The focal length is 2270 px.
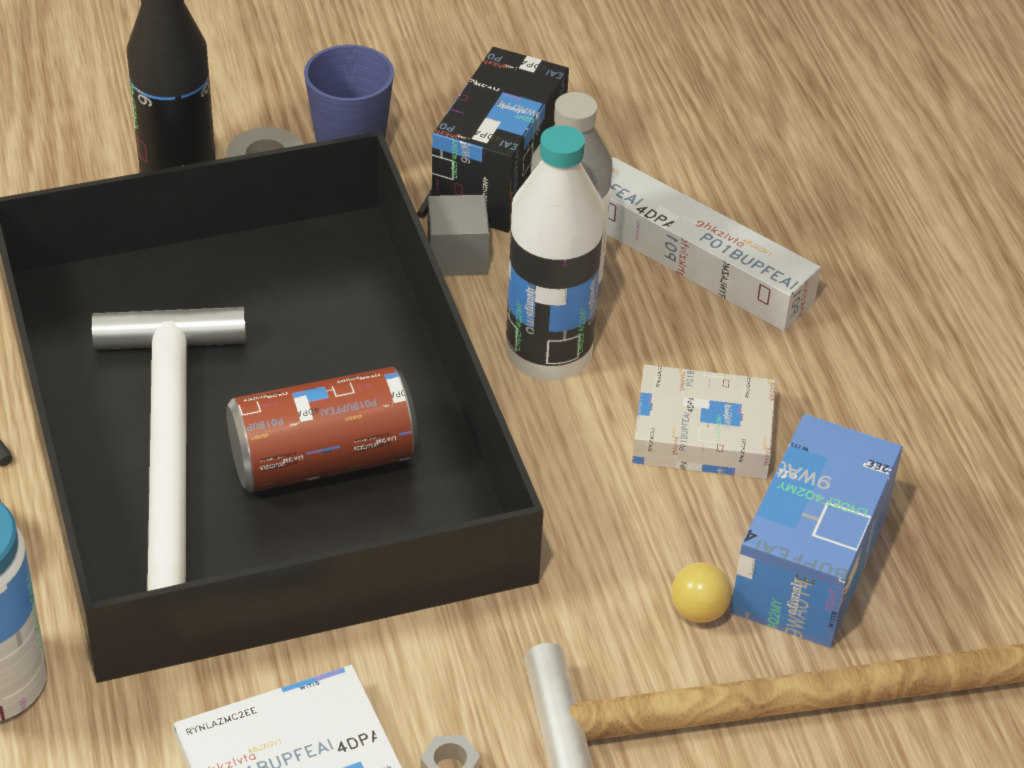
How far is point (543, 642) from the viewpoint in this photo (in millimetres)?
1500

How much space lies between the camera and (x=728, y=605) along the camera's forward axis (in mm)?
1503

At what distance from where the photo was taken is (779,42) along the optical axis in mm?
1962

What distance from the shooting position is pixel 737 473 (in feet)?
5.270

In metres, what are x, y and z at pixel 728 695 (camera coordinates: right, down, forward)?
(0.138, 0.198, 1.444)

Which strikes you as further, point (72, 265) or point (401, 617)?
point (72, 265)

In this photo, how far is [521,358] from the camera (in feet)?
5.457

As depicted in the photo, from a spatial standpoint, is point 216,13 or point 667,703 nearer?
point 667,703

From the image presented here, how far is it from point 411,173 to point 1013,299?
1.587ft

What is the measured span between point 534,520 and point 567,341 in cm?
19.9

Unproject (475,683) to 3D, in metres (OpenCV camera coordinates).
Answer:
(-0.024, 0.194, 1.475)

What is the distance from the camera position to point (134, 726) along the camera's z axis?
144.2 centimetres

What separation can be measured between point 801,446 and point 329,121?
474 mm

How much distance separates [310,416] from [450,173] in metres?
0.297

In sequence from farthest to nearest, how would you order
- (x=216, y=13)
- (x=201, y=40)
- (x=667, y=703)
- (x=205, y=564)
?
(x=216, y=13) → (x=201, y=40) → (x=205, y=564) → (x=667, y=703)

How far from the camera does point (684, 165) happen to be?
184.3 cm

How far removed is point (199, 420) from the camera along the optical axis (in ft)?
5.329
